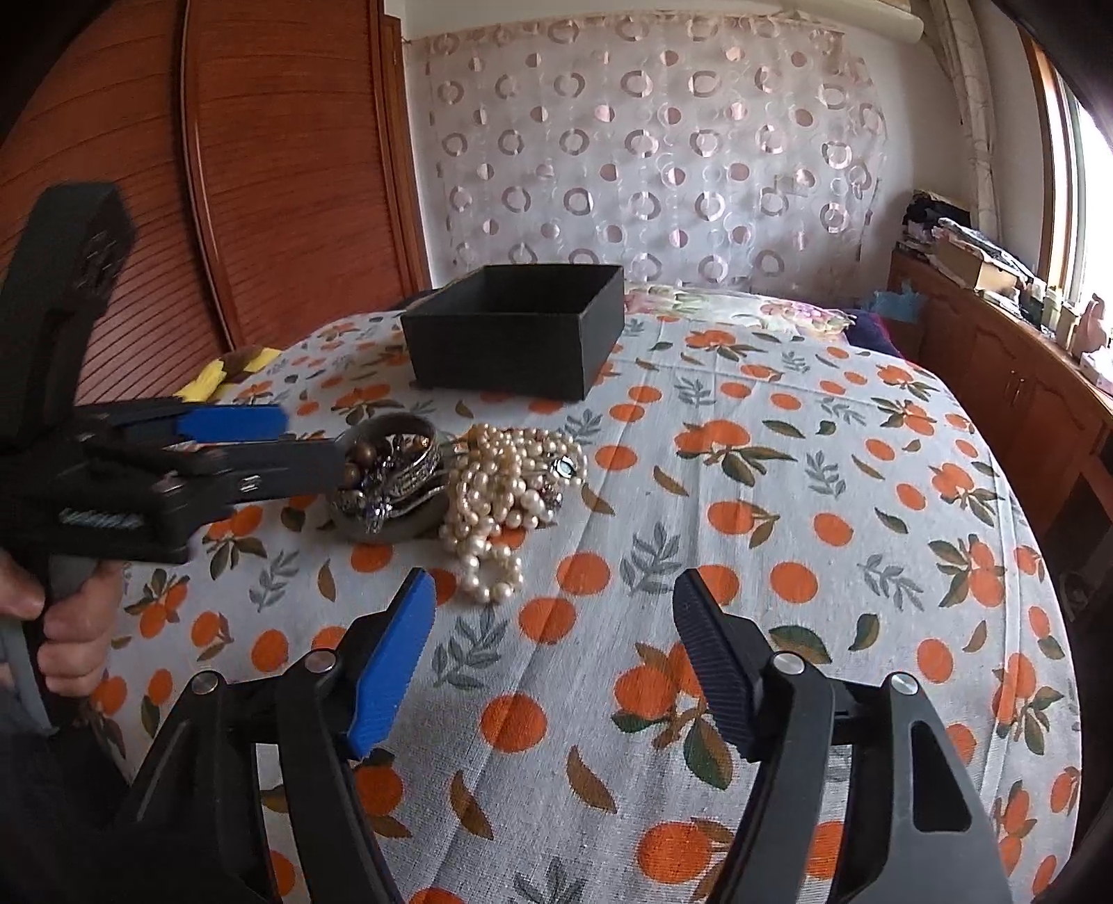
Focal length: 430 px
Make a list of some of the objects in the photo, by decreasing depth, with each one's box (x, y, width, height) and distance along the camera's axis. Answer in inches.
1. cardboard box: [881, 316, 43, 46]; 49.5 in
2. blue plastic bag: [864, 281, 62, 42]; 48.0 in
3. floral pillow: [625, 283, 227, 58]; 43.2 in
4. black open box: [401, 264, 224, 137]; 9.3 in
5. gray round bowl: [328, 414, 120, 130]; 7.2 in
6. pearl necklace: [440, 423, 147, 181]; 6.7 in

